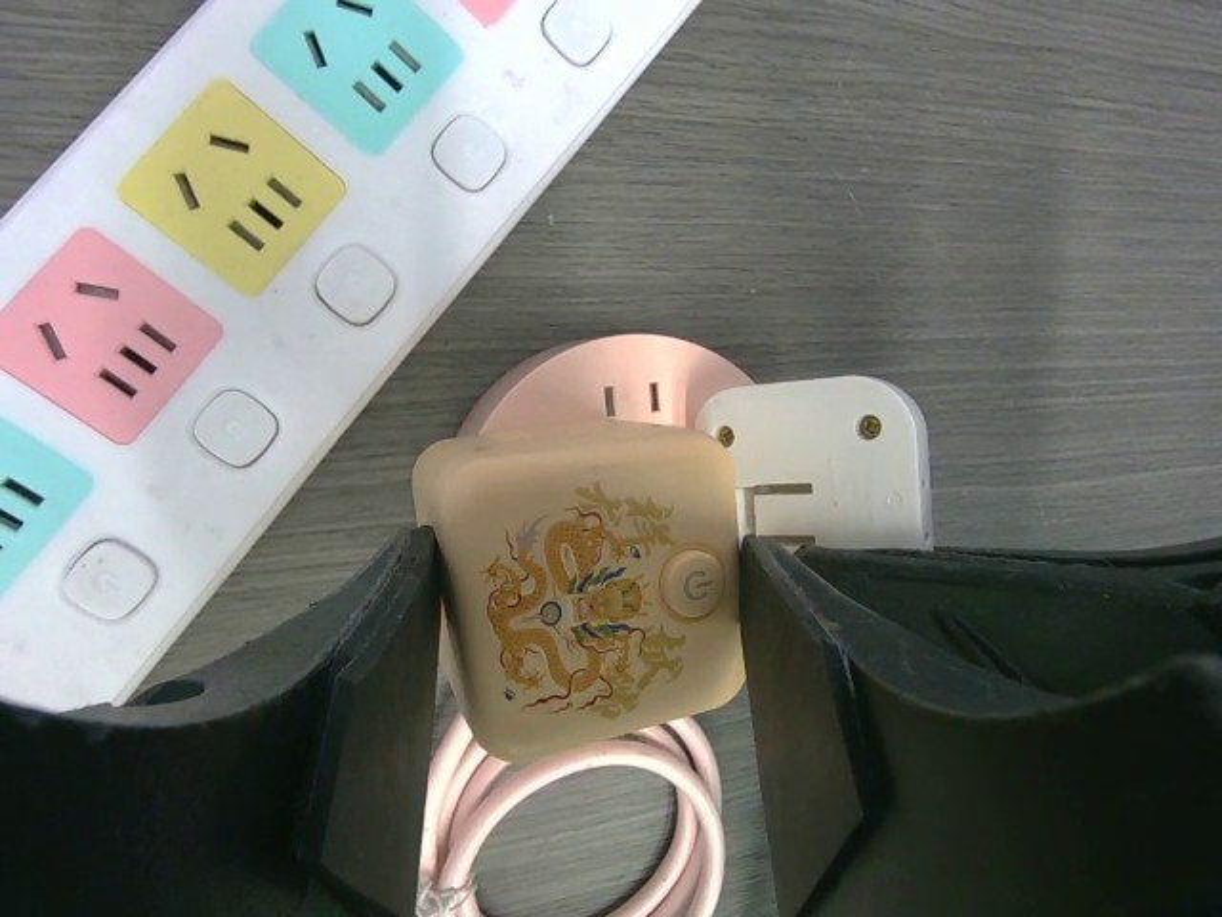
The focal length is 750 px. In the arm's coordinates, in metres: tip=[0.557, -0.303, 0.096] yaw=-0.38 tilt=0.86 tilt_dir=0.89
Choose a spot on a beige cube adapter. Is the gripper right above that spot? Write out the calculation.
Beige cube adapter: at (583, 593)
Where the gripper would land: (596, 554)
Error right in the picture: about -0.007 m
Error up in the picture: about -0.003 m
Picture right, in the arm's axes = (cos(yaw), sin(yaw)) = (cos(-0.38), sin(-0.38)) = (0.929, -0.371)
Picture up, in the arm's axes = (-sin(yaw), cos(yaw)) = (0.371, 0.929)
Move = error right * picture right + error up * picture up = -0.007 * (0.929, -0.371) + (-0.003) * (0.371, 0.929) = (-0.008, 0.000) m
Goal = tip + move = (0.557, -0.303) + (-0.008, 0.000) = (0.549, -0.303) m
Length of the move = sqrt((-0.008)^2 + 0.000^2) = 0.008 m
Lined up (within 0.02 m)? 0.008 < 0.02, so yes
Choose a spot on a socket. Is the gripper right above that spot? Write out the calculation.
Socket: at (592, 373)
Where the gripper would land: (596, 554)
Error right in the picture: about 0.015 m
Error up in the picture: about 0.038 m
Picture right, in the arm's axes = (cos(yaw), sin(yaw)) = (cos(-0.38), sin(-0.38)) = (0.929, -0.371)
Picture up, in the arm's axes = (-sin(yaw), cos(yaw)) = (0.371, 0.929)
Move = error right * picture right + error up * picture up = 0.015 * (0.929, -0.371) + 0.038 * (0.371, 0.929) = (0.028, 0.030) m
Goal = tip + move = (0.557, -0.303) + (0.028, 0.030) = (0.585, -0.273) m
Length of the move = sqrt(0.028^2 + 0.030^2) = 0.041 m
Lined up (within 0.02 m)? 0.041 >= 0.02, so no
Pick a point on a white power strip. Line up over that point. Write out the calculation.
White power strip: at (249, 249)
Where the gripper would land: (596, 554)
Error right in the picture: about -0.066 m
Error up in the picture: about 0.064 m
Picture right, in the arm's axes = (cos(yaw), sin(yaw)) = (cos(-0.38), sin(-0.38)) = (0.929, -0.371)
Picture up, in the arm's axes = (-sin(yaw), cos(yaw)) = (0.371, 0.929)
Move = error right * picture right + error up * picture up = -0.066 * (0.929, -0.371) + 0.064 * (0.371, 0.929) = (-0.038, 0.084) m
Goal = tip + move = (0.557, -0.303) + (-0.038, 0.084) = (0.519, -0.219) m
Length of the move = sqrt((-0.038)^2 + 0.084^2) = 0.092 m
Lined up already (within 0.02 m)? 0.092 >= 0.02, so no
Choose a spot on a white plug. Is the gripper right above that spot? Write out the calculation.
White plug: at (818, 459)
Where the gripper would land: (596, 554)
Error right in the picture: about 0.061 m
Error up in the picture: about 0.017 m
Picture right, in the arm's axes = (cos(yaw), sin(yaw)) = (cos(-0.38), sin(-0.38)) = (0.929, -0.371)
Picture up, in the arm's axes = (-sin(yaw), cos(yaw)) = (0.371, 0.929)
Move = error right * picture right + error up * picture up = 0.061 * (0.929, -0.371) + 0.017 * (0.371, 0.929) = (0.063, -0.007) m
Goal = tip + move = (0.557, -0.303) + (0.063, -0.007) = (0.620, -0.310) m
Length of the move = sqrt(0.063^2 + (-0.007)^2) = 0.063 m
Lined up (within 0.02 m)? 0.063 >= 0.02, so no
